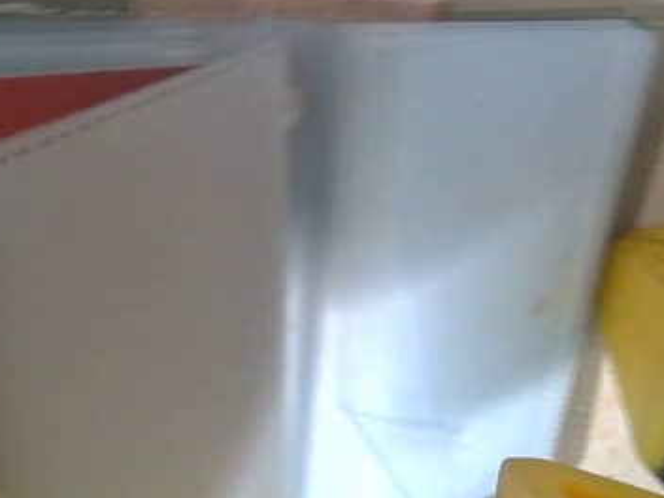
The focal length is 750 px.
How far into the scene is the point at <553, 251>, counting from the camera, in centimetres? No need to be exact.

The point at <553, 251> sits about 13 centimetres away.

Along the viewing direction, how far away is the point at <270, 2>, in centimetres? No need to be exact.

Estimated at 10 centimetres.

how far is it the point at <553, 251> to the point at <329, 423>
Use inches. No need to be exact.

I'd say 2 inches.

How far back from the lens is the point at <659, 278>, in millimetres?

The camera is 129 millimetres from the point at <659, 278>.

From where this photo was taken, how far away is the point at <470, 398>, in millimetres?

137 millimetres from the camera.

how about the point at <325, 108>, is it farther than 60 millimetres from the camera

Yes

